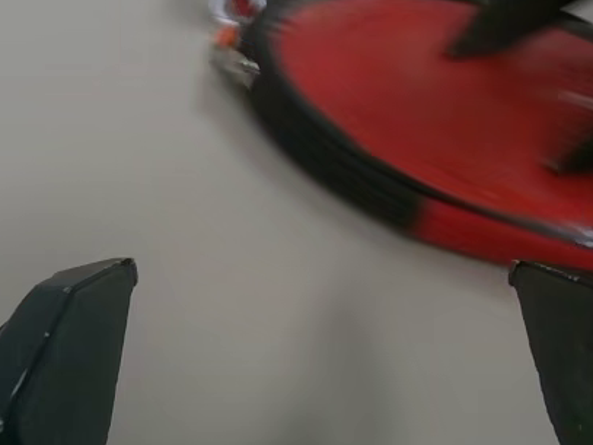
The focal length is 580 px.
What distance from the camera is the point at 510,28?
0.718ft

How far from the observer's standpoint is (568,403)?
0.08 m

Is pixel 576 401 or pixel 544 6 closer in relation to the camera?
pixel 576 401

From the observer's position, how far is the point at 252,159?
182 millimetres

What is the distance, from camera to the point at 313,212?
16.9 centimetres

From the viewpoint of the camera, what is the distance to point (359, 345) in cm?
13.4

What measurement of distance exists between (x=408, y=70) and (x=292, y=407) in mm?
135

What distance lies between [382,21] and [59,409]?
201mm

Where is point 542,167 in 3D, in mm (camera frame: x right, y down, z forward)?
(75, -17, 176)

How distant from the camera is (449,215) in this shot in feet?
0.52

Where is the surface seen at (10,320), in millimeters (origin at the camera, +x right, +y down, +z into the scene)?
(-36, 12, 69)

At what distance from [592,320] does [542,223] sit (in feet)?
0.28

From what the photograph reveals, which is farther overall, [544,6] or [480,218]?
[544,6]

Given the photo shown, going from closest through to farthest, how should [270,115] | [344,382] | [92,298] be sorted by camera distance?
[92,298], [344,382], [270,115]

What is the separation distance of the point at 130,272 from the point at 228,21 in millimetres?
145

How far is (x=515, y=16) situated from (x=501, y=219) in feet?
0.33

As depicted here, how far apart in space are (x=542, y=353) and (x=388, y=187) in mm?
78

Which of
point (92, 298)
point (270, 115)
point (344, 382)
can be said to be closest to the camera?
point (92, 298)

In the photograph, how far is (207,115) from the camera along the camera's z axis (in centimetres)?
19.3

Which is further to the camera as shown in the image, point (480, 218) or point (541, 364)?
point (480, 218)

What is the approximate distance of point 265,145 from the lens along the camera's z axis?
18.8cm

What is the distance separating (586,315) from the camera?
8.1 cm

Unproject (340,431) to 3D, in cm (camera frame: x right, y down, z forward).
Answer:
(0.9, 4.3, 11.6)
